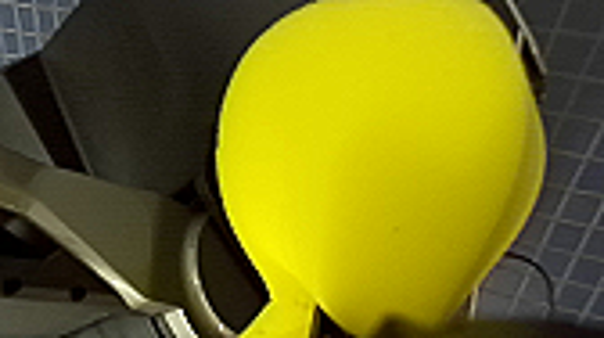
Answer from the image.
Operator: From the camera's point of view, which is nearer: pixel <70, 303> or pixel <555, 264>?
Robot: Pixel <70, 303>
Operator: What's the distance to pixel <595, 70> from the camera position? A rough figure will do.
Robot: About 41 centimetres
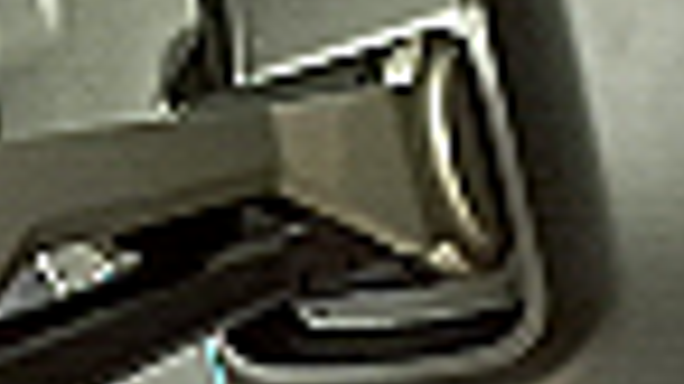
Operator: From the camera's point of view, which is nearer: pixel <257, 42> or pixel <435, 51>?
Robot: Pixel <435, 51>
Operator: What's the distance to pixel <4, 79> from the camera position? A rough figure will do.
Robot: About 60 centimetres
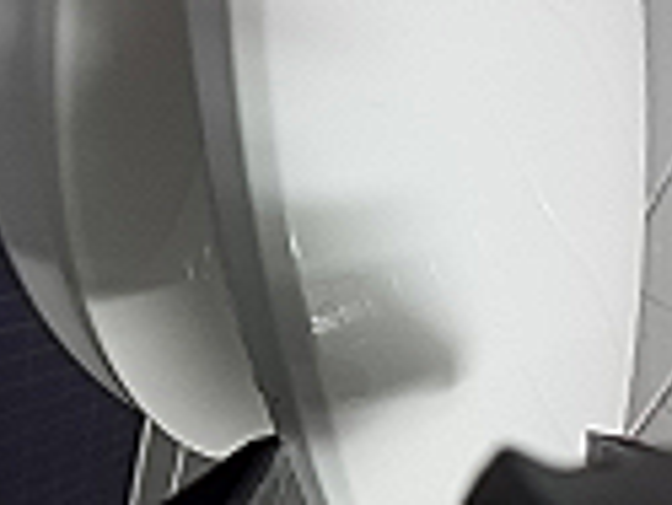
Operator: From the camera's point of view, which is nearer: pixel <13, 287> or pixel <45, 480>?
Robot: Pixel <13, 287>
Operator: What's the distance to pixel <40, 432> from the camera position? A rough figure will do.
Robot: About 78 centimetres
